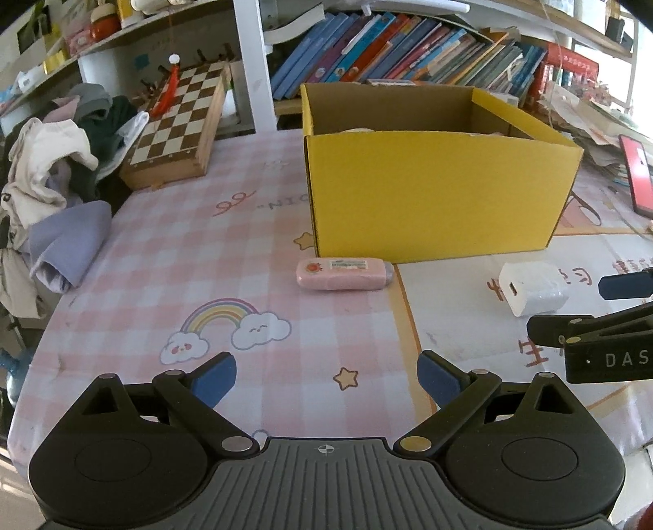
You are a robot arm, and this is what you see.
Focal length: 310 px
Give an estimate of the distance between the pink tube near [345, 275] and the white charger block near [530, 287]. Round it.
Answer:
roughly 14 cm
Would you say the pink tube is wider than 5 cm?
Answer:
no
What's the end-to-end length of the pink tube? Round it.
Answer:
roughly 7 cm
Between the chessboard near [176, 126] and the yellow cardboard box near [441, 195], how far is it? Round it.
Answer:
roughly 41 cm
